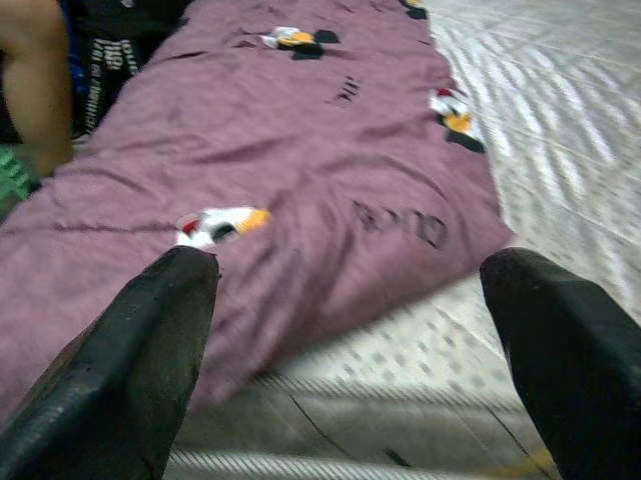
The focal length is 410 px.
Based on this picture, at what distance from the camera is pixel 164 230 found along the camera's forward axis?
0.372m

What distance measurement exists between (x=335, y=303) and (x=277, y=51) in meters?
0.532

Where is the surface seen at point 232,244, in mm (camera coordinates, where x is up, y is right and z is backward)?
(-6, -62, -294)

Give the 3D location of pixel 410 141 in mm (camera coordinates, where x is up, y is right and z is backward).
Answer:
(108, 104, -465)

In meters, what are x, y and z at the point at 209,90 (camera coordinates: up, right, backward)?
(0.210, -0.157, -0.590)

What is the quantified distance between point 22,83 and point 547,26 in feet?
3.330

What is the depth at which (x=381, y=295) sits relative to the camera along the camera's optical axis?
0.307 meters

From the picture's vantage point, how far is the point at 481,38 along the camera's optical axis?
74.6 centimetres

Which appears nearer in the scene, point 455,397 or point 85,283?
point 455,397

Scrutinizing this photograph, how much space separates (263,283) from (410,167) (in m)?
0.170

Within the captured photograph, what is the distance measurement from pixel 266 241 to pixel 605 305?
230 millimetres

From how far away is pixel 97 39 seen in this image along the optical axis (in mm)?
1044

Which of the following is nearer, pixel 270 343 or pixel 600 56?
pixel 270 343

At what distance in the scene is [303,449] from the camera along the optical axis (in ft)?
1.004

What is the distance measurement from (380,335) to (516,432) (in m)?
0.112

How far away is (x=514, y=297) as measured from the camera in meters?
0.088

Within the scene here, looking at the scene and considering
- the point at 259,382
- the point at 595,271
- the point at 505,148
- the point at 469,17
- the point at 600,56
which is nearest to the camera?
the point at 259,382

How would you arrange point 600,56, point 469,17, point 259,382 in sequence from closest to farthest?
point 259,382 → point 600,56 → point 469,17

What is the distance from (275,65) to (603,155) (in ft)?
1.529

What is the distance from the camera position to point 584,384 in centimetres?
6.4

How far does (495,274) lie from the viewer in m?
0.098

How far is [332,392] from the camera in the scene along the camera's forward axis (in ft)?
0.963

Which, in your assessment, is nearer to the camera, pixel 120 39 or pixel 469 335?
pixel 469 335
